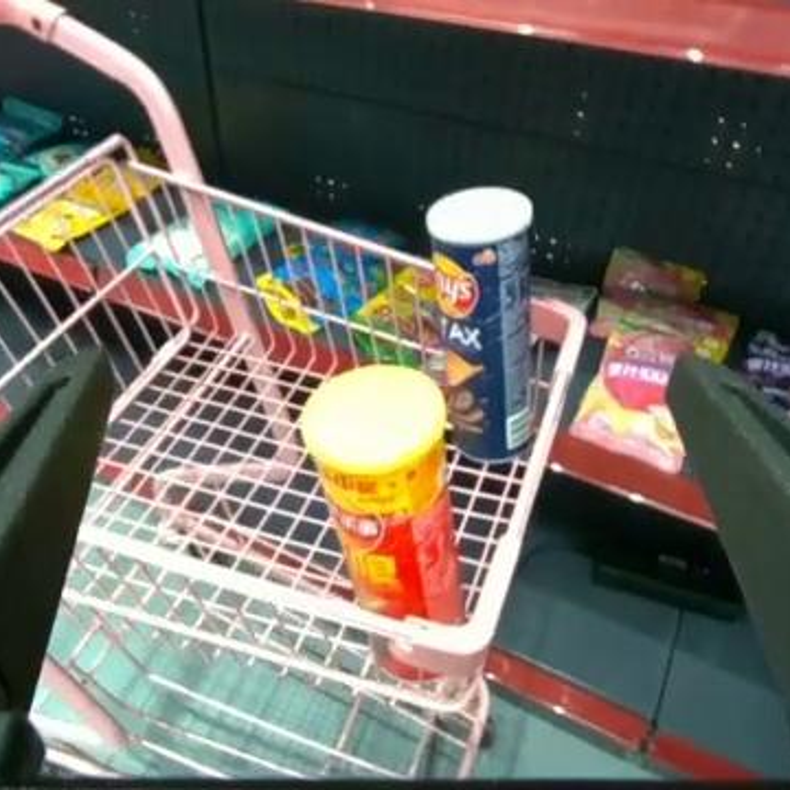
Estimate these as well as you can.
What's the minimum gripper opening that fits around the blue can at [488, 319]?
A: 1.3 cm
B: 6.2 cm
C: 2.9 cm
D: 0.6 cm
B
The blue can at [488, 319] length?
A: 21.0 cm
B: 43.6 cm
A
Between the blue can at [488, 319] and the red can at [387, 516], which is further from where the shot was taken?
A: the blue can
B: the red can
A
